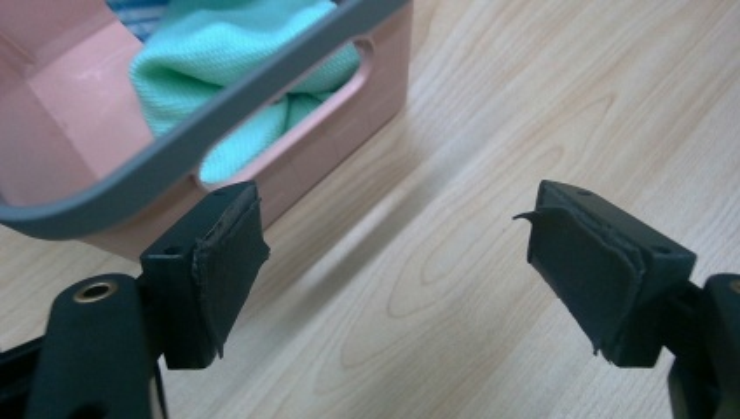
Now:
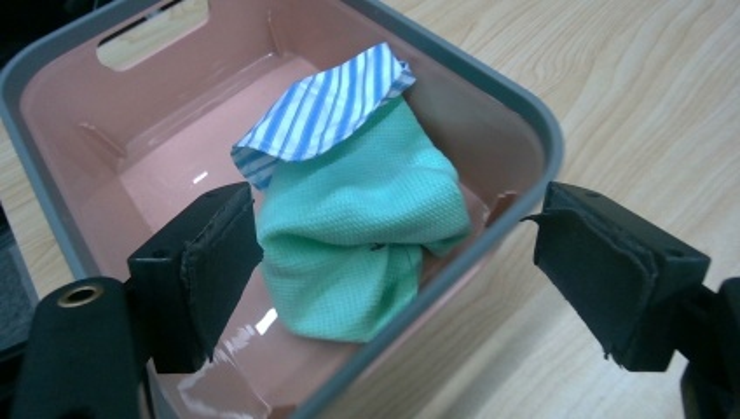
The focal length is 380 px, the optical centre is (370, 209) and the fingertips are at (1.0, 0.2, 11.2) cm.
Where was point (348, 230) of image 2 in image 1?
[226, 62]
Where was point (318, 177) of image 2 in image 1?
[196, 15]
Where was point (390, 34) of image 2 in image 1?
out of view
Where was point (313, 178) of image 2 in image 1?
[190, 16]
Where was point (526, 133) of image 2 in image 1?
out of view
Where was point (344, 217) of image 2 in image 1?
[220, 48]
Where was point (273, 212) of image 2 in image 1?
[147, 46]
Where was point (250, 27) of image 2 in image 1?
out of view
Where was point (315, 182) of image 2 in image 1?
[191, 19]
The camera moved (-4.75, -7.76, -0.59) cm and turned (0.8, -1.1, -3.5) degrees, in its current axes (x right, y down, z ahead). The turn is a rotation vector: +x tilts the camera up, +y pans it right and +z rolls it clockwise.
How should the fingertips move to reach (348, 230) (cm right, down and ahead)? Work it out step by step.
In image 1: (226, 62)
Lens distortion: small
Without the rotation = (226, 62) rotated by (-0.8, 1.1, 3.5) degrees = (244, 61)
Shift in y = 61 - 230 = -169 px
Pixels from centre = 61 - 209 = -148 px
Depth = (focal length * move down - pixels from centre * move ahead) / shift = (380 * (-7.76) - (-148) * (-0.59)) / (-169) = (-2948.8 - 87.32) / (-169) = -3036.12 / (-169) = 18.0 cm
Right of the camera = (x - centre x) * depth / focal length = (348 - 370) * 18.0 / 380 = -1.0 cm
Down from the camera = (y - centre y) * depth / focal length = (230 - 209) * 18.0 / 380 = 1.0 cm
From the fingertips = (right, down, depth) - fingertips = (-1.0, 1.0, 18.0) - (1.0, 0.2, 11.2) = (-2.0, 0.8, 6.8) cm
Between the fingers? no
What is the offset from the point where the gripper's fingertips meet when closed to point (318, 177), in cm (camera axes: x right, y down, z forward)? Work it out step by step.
In image 1: (196, 15)
Lens distortion: small
Without the rotation = (196, 15) rotated by (-0.8, 1.1, 3.5) degrees = (218, 13)
Shift in y = 13 - 177 = -164 px
Pixels from centre = 13 - 209 = -196 px
Depth = (focal length * move down - pixels from centre * move ahead) / shift = (380 * (-7.76) - (-196) * (-0.59)) / (-164) = (-2948.8 - 115.64) / (-164) = -3064.44 / (-164) = 18.7 cm
Right of the camera = (x - centre x) * depth / focal length = (318 - 370) * 18.7 / 380 = -2.6 cm
Down from the camera = (y - centre y) * depth / focal length = (177 - 209) * 18.7 / 380 = -1.6 cm
From the fingertips = (right, down, depth) - fingertips = (-2.6, -1.6, 18.7) - (1.0, 0.2, 11.2) = (-3.6, -1.8, 7.5) cm
Between the fingers? no
